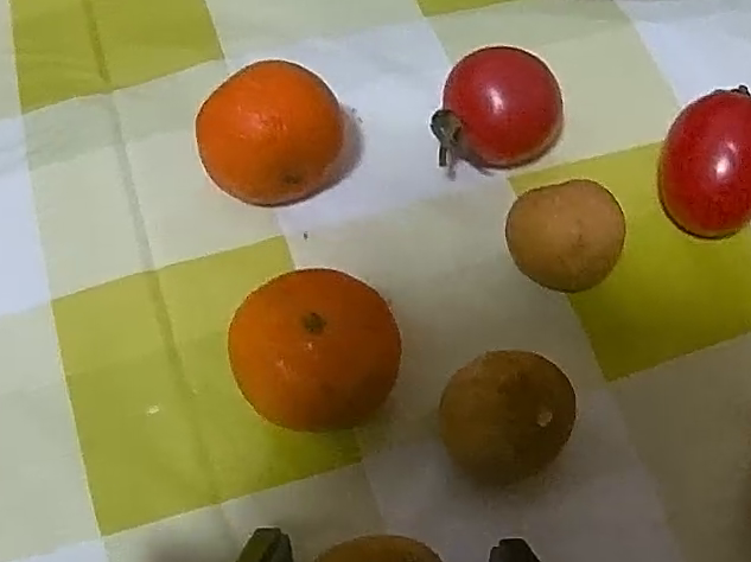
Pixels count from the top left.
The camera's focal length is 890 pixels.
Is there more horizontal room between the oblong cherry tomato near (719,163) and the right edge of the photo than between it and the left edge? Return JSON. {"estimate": "no"}
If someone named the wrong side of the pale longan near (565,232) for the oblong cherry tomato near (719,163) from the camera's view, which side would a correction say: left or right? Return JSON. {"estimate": "right"}
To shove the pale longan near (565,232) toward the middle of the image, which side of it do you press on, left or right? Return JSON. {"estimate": "right"}
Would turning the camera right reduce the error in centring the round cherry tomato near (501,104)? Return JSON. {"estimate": "yes"}
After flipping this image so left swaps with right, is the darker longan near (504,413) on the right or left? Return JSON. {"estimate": "left"}
